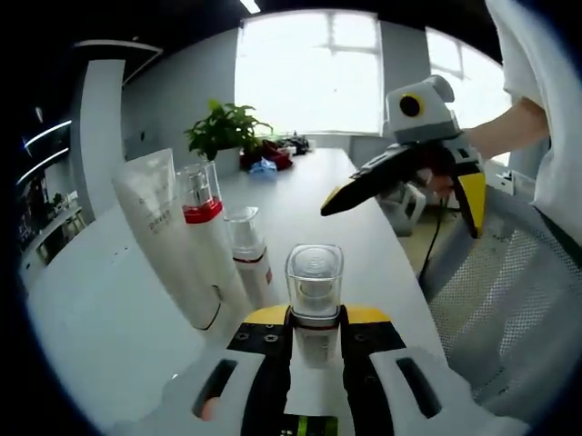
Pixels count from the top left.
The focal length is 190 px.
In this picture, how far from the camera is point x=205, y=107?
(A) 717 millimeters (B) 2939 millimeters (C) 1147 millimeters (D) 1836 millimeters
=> D
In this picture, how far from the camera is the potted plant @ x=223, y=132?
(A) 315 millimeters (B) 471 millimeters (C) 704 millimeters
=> C
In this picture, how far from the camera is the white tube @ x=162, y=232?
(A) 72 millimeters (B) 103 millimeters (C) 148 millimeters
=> B
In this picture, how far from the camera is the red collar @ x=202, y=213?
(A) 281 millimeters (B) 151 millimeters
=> B
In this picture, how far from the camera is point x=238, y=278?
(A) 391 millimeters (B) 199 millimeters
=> B
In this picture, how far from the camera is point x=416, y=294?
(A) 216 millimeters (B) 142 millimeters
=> A
